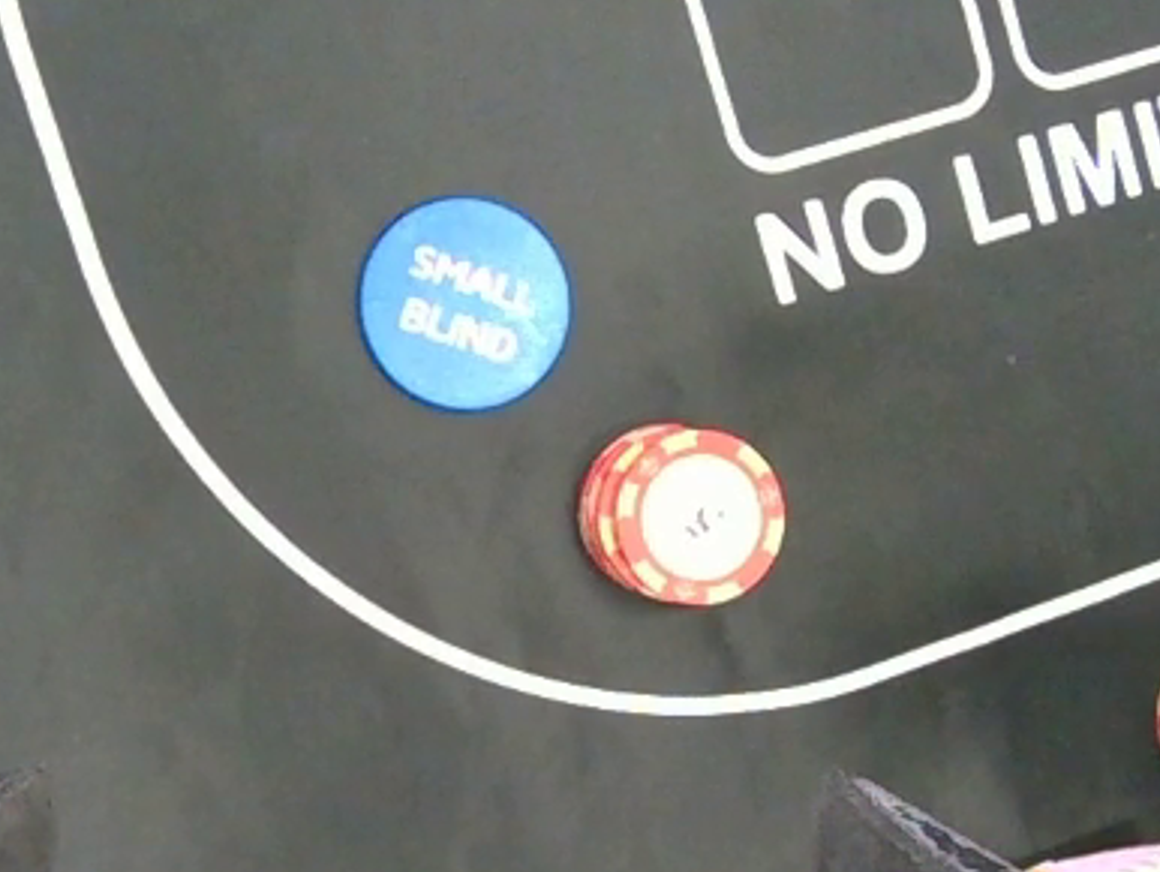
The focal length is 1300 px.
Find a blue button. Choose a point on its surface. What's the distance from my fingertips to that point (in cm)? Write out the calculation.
Where the fingertips would meet: at (430, 804), depth ≈ 14.8 cm
Blue button: at (467, 281), depth ≈ 29.7 cm
Forward = object depth − fingertip depth = 29.7 − 14.8 = 14.9 cm
Right of the fingertips ≈ 0.0 cm
Down from the fingertips ≈ -9.5 cm
Straight-line distance = √(forward² + right² + down²) = √(14.9² + 0.0² + (-9.5)²) = 17.7 cm
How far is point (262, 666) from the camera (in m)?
0.297
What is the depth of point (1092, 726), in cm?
33.1
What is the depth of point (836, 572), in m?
0.318
